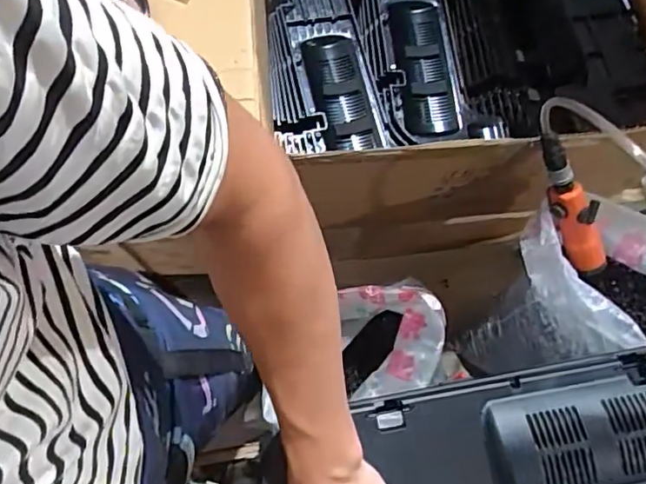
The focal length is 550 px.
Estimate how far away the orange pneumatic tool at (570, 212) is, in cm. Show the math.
Edge pixels: (550, 133), (596, 272)
True size parallel to the image plane: about 16.9 cm
Apparent size = sqrt((596 - 550)^2 + (272 - 133)^2) = 146 px
Distance from the camera = focal length * true size / apparent size = 550 * 16.9 / 146 = 63.7 cm
